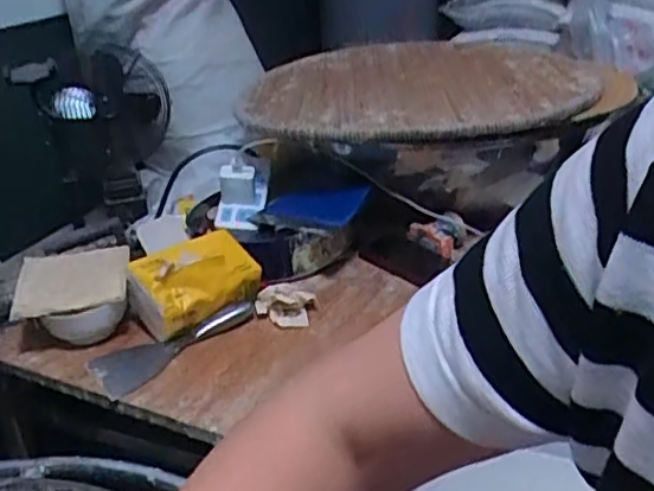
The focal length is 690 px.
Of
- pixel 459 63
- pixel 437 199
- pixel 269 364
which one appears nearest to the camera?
pixel 269 364

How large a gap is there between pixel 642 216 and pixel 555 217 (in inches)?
1.66

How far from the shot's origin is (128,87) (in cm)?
124.0

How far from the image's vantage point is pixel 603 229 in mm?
265

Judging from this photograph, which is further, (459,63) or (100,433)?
(459,63)

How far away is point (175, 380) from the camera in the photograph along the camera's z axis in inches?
32.96

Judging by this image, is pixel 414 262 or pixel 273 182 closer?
pixel 414 262

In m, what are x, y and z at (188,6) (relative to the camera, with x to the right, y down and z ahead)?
(-0.224, -0.388, 1.127)

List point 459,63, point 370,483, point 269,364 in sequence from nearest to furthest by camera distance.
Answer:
1. point 370,483
2. point 269,364
3. point 459,63

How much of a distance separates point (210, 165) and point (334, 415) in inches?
37.04

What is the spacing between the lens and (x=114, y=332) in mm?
930

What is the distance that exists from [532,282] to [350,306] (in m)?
0.673

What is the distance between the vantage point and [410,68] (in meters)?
1.269

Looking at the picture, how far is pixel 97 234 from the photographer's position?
111.4 centimetres

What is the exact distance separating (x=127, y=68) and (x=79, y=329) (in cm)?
53.4

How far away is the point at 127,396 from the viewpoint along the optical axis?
0.805 meters

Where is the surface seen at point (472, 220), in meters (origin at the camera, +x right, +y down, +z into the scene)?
(0.231, -0.041, 1.107)

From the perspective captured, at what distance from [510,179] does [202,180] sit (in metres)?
0.536

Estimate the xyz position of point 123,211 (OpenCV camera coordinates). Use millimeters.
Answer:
(-386, -64, 1318)

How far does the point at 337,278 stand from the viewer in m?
1.021

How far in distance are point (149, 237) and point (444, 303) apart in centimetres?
76.9

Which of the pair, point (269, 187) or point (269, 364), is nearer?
point (269, 364)

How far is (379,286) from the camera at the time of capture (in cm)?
99.6
